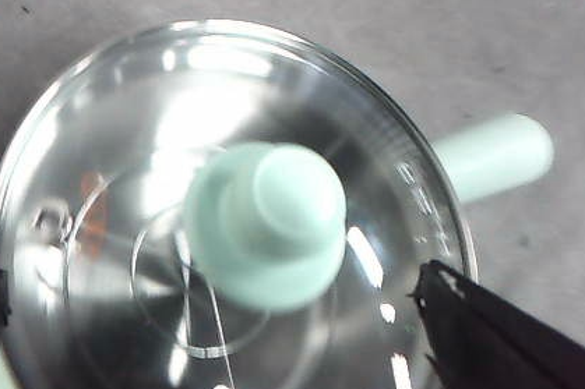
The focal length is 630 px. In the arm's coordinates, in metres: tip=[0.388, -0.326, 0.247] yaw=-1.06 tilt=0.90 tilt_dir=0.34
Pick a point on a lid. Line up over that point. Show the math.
Lid: at (232, 258)
Going straight down, the gripper lands at: (165, 360)
Offset right in the image ≈ 0.013 m
Offset up in the image ≈ 0.021 m
Image right, in the arm's axes = (cos(yaw), sin(yaw)) = (cos(-1.06), sin(-1.06)) = (0.489, -0.872)
Image up, in the arm's axes = (-sin(yaw), cos(yaw)) = (0.872, 0.489)
Move = offset right · image right + offset up · image up = 0.013 · (0.489, -0.872) + 0.021 · (0.872, 0.489) = (0.025, -0.001) m
New position = tip + move = (0.388, -0.326) + (0.025, -0.001) = (0.413, -0.327) m
Length of the move = √(0.025² + (-0.001)²) = 0.025 m
Lined up before moving (within 0.02 m)? 0.025 ≥ 0.02, so no
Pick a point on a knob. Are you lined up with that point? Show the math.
Knob: at (267, 222)
Going straight down, the gripper lands at: (165, 360)
Offset right in the image ≈ 0.019 m
Offset up in the image ≈ 0.025 m
Image right, in the arm's axes = (cos(yaw), sin(yaw)) = (cos(-1.06), sin(-1.06)) = (0.489, -0.872)
Image up, in the arm's axes = (-sin(yaw), cos(yaw)) = (0.872, 0.489)
Move = offset right · image right + offset up · image up = 0.019 · (0.489, -0.872) + 0.025 · (0.872, 0.489) = (0.031, -0.004) m
New position = tip + move = (0.388, -0.326) + (0.031, -0.004) = (0.419, -0.330) m
Length of the move = √(0.031² + (-0.004)²) = 0.031 m
Lined up (within 0.02 m)? 0.031 ≥ 0.02, so no
